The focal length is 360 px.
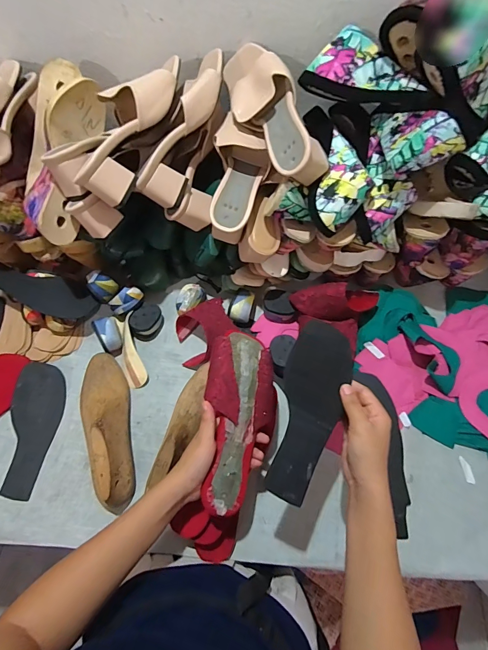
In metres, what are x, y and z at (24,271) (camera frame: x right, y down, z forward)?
(-0.413, -0.100, 0.671)

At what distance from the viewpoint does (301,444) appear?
39.8cm

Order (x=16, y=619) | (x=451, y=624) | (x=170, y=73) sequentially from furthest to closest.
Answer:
(x=451, y=624) → (x=170, y=73) → (x=16, y=619)

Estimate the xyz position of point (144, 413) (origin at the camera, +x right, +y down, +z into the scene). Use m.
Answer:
(-0.166, 0.149, 0.597)

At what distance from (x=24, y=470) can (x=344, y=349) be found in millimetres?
520

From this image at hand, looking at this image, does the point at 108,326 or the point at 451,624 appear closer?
the point at 108,326

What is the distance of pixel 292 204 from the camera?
0.504 m

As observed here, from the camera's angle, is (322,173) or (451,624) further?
(451,624)

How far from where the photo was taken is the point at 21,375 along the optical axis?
0.606 metres

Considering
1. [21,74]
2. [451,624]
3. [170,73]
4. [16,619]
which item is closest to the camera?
[16,619]

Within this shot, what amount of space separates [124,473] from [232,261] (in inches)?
14.82

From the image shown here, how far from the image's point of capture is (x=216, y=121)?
537 mm

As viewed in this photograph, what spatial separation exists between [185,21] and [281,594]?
82.9 centimetres

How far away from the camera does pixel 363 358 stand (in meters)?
0.626

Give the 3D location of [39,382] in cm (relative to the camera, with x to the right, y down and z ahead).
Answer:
(-35.1, 9.9, 60.9)

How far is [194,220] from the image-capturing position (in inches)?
22.20

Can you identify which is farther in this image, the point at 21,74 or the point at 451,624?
the point at 451,624

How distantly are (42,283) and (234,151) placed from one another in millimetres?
413

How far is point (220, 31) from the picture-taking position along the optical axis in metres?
0.525

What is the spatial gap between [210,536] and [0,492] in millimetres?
329

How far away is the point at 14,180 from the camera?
23.12 inches

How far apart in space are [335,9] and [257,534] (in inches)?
29.34

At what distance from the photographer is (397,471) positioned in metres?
0.560
